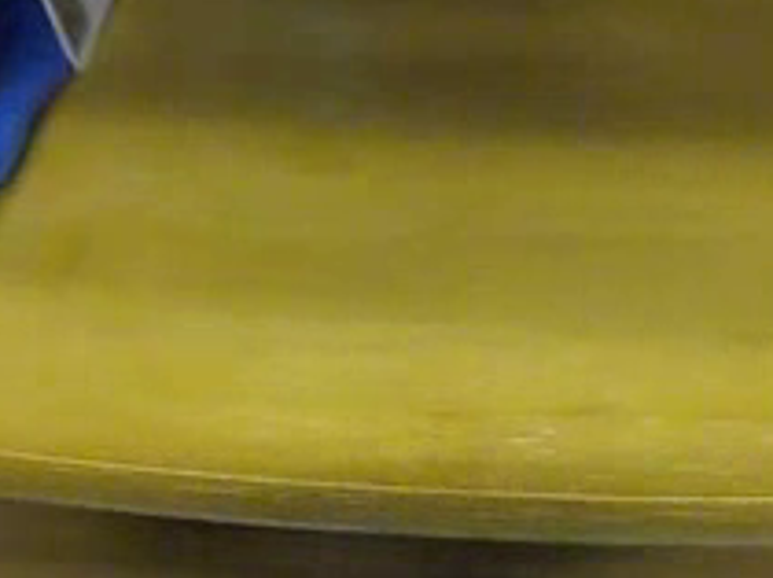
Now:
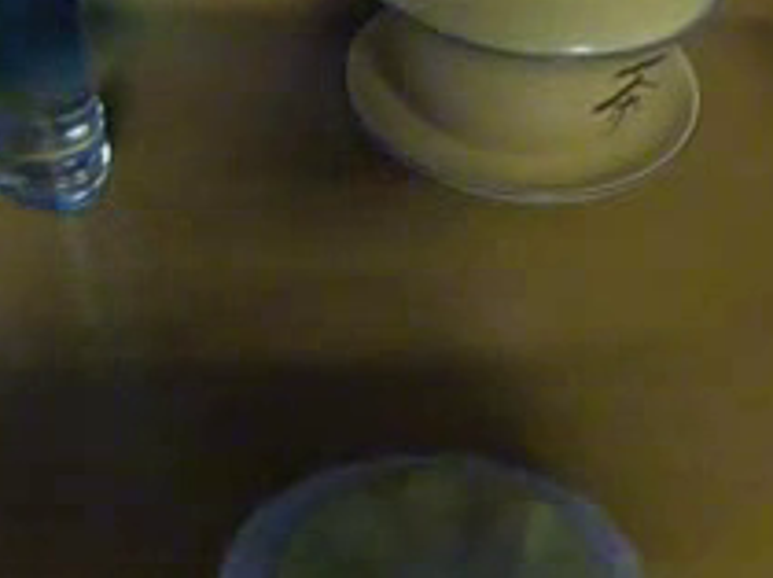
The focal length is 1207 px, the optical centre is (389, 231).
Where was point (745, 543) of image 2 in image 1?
out of view
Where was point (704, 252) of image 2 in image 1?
out of view
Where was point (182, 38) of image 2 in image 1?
out of view
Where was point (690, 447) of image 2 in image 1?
out of view
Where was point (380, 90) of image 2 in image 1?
out of view
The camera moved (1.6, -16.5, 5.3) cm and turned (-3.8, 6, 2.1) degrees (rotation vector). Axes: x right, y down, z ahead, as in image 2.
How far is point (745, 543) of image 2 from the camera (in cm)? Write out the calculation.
Match in image 1: out of view, so can't triangulate
Estimated depth ≈ 22.9 cm
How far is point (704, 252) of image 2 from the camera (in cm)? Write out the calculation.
Match in image 1: out of view, so can't triangulate
Estimated depth ≈ 29.1 cm
